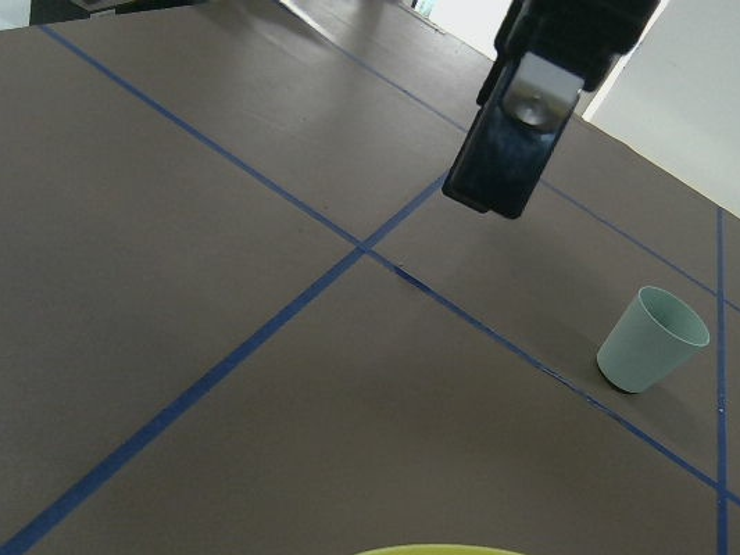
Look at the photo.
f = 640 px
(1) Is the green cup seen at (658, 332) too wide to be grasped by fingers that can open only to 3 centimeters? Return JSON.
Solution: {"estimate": true}
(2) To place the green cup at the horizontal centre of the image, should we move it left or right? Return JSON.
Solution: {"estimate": "left"}
